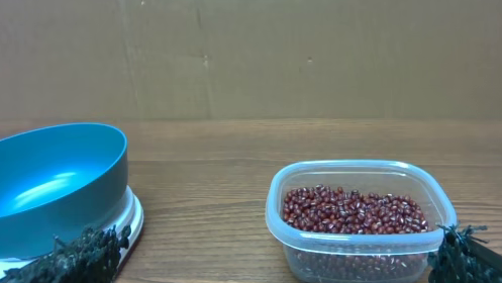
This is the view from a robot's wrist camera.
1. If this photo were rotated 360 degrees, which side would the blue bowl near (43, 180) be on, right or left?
left
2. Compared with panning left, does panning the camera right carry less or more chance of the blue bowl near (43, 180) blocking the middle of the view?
less
